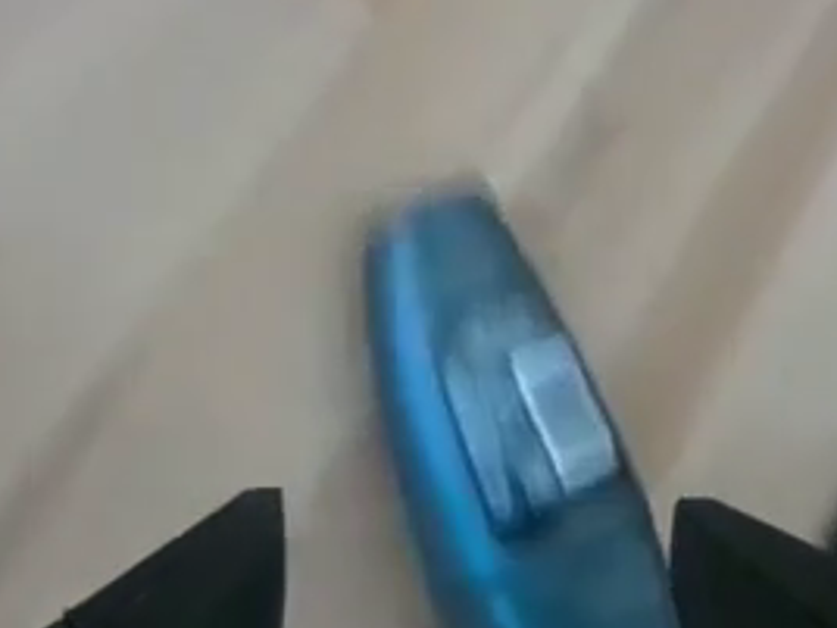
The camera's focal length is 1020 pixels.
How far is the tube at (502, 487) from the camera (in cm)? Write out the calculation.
Physical size ≈ 4.1 cm
Opposite edges: (406, 520), (622, 447)
Apparent size = √((622 − 406)² + (520 − 447)²) = 228 px
Depth = focal length × physical size ÷ apparent size = 1020 × 4.1 ÷ 228 = 18.3 cm
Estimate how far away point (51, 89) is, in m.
0.164
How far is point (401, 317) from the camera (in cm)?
17.4
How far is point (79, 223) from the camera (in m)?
0.169
